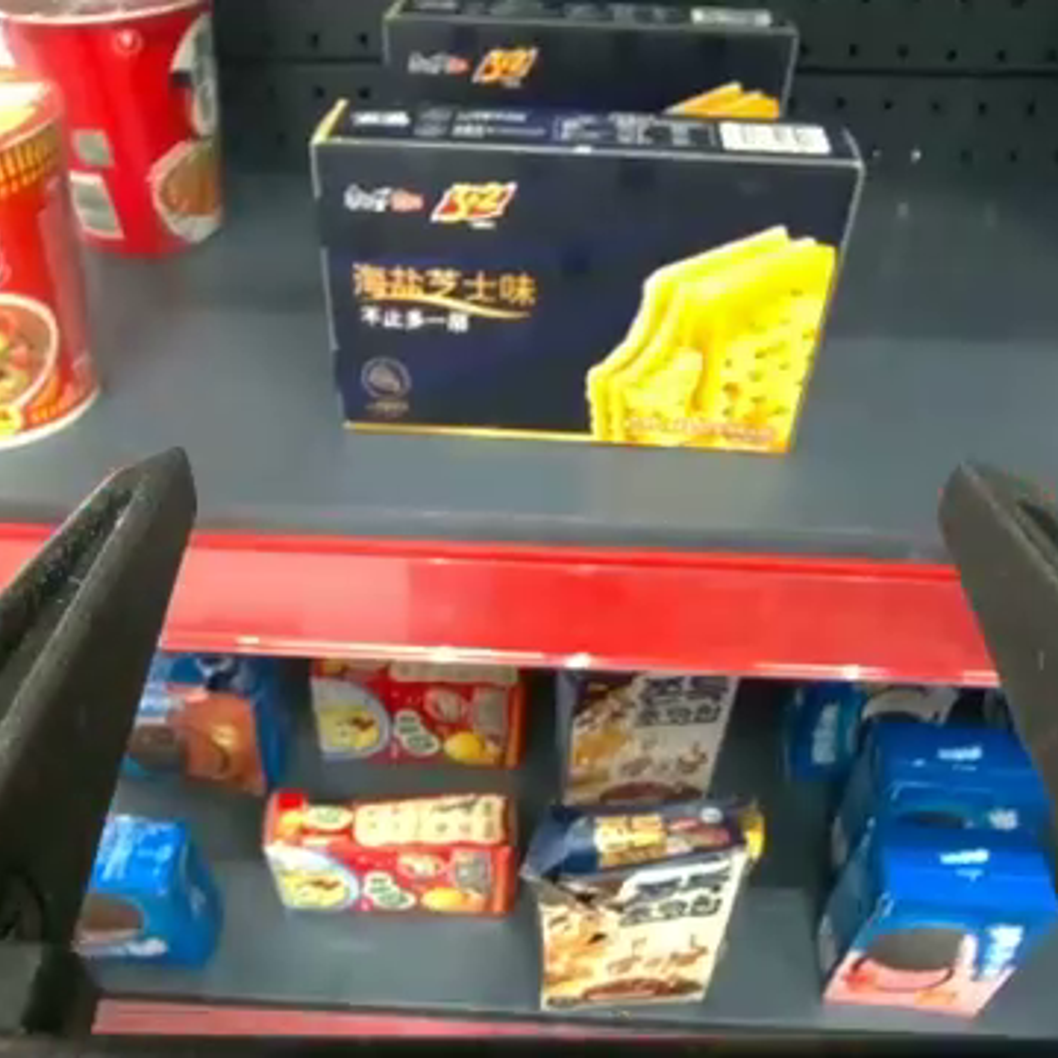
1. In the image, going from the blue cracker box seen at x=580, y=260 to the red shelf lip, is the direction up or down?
down
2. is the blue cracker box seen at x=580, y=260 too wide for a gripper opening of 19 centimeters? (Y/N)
N
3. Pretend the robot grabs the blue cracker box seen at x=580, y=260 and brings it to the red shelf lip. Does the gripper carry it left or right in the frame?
left
